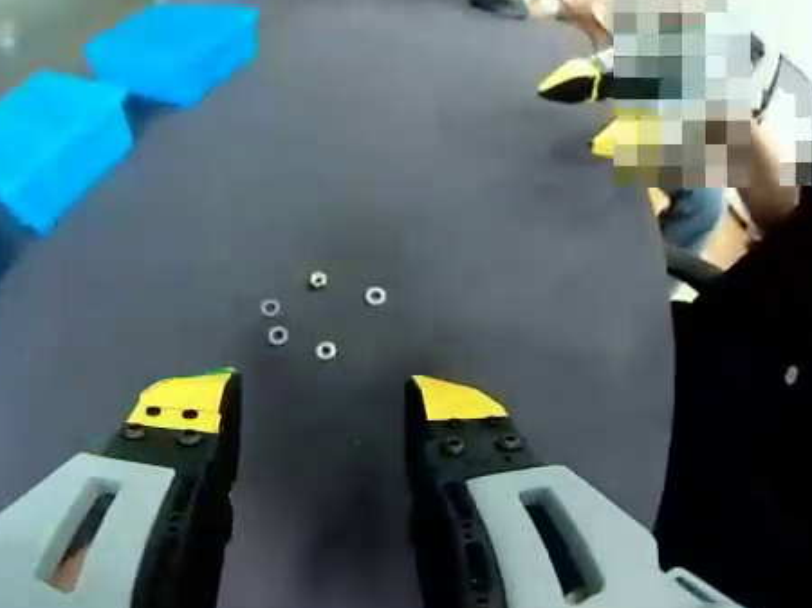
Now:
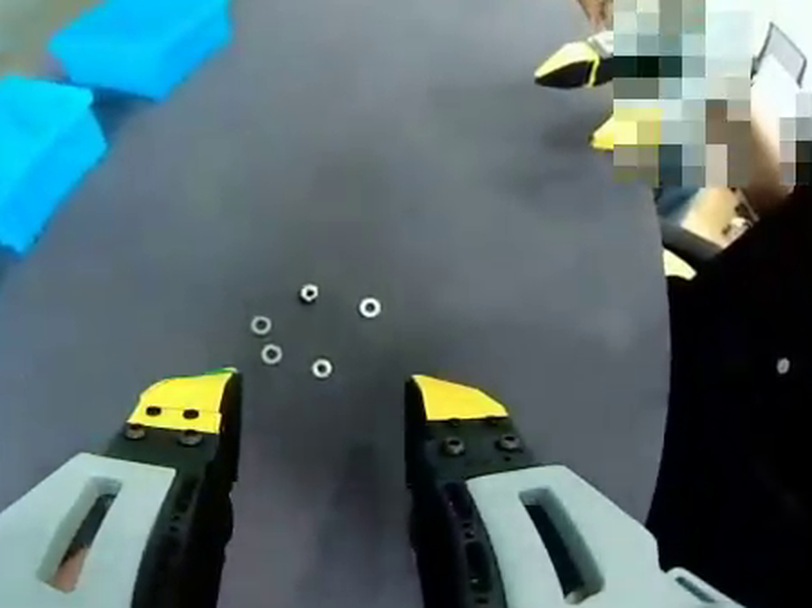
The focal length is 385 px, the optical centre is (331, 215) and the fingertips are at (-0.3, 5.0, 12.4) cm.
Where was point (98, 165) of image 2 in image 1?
[123, 160]
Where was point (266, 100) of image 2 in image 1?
[288, 112]
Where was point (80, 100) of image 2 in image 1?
[111, 94]
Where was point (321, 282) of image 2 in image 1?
[330, 271]
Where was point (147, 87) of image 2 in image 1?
[173, 95]
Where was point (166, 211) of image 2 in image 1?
[187, 205]
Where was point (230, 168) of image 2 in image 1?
[250, 170]
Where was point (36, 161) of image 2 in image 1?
[65, 146]
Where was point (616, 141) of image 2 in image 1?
[616, 143]
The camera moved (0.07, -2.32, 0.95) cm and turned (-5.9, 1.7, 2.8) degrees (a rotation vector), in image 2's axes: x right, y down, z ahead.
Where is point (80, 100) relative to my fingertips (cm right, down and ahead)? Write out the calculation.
Same point in image 1: (111, 94)
Lens distortion: too large to triangulate
Depth by eye ≈ 22.0 cm
Right of the camera ≈ -17.7 cm
Down from the camera ≈ -8.1 cm
From the fingertips = (right, down, depth) - fingertips = (-17.7, -8.1, 22.0) - (-0.3, 5.0, 12.4) = (-17.4, -13.1, 9.6) cm
If I closed now, would that point be between the fingertips? no
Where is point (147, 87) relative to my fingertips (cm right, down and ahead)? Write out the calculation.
Same point in image 1: (173, 95)
Lens distortion: too large to triangulate
Depth by eye ≈ 28.2 cm
Right of the camera ≈ -15.4 cm
Down from the camera ≈ -10.7 cm
From the fingertips = (right, down, depth) - fingertips = (-15.4, -10.7, 28.2) - (-0.3, 5.0, 12.4) = (-15.1, -15.7, 15.8) cm
If I closed now, would that point be between the fingertips? no
